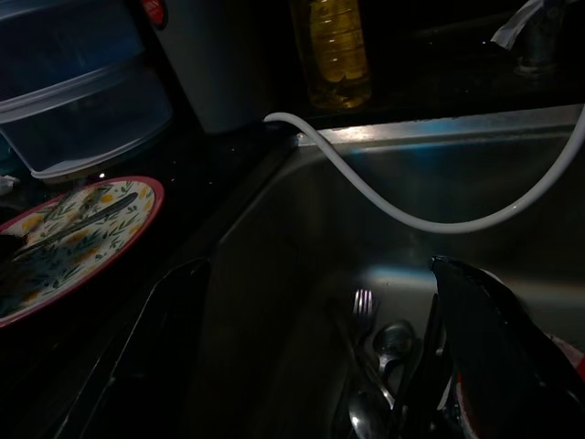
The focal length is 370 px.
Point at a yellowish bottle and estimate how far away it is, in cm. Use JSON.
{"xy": [327, 25], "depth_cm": 39.9}
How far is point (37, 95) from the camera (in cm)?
44.2
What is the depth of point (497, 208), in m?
0.364
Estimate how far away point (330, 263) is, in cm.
45.2
